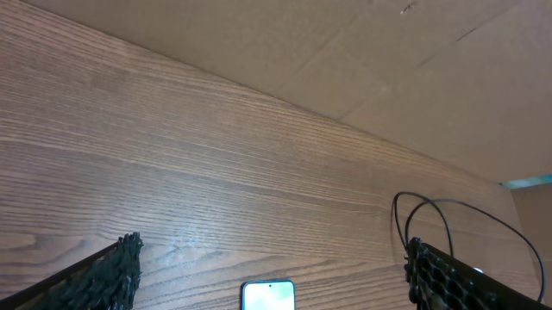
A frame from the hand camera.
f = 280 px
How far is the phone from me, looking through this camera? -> 351 mm
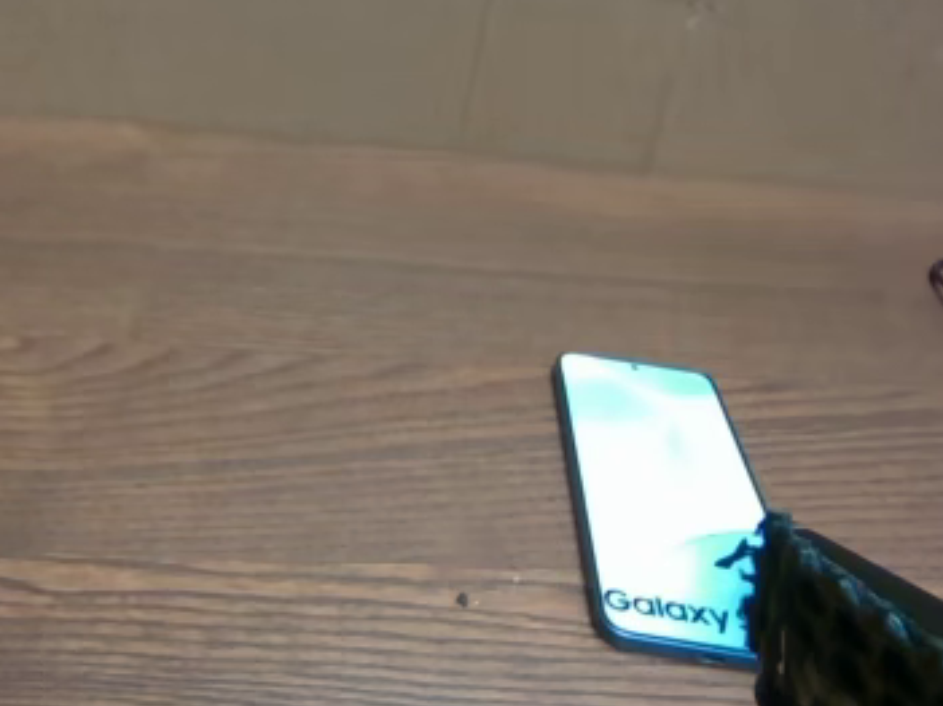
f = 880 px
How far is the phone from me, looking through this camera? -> 352 mm
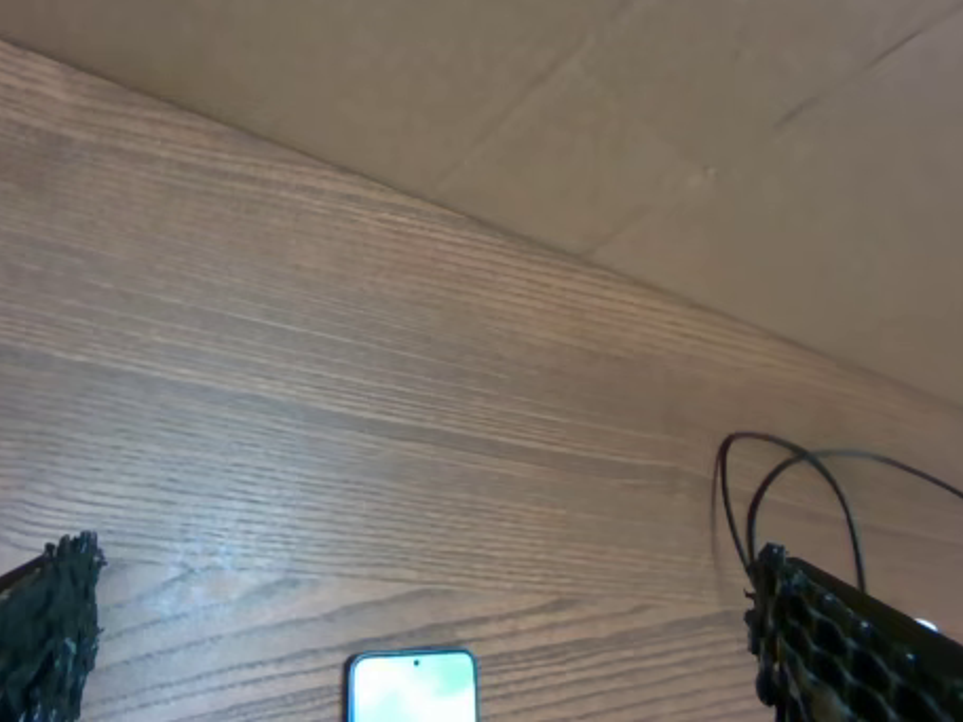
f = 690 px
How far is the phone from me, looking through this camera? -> 351 mm
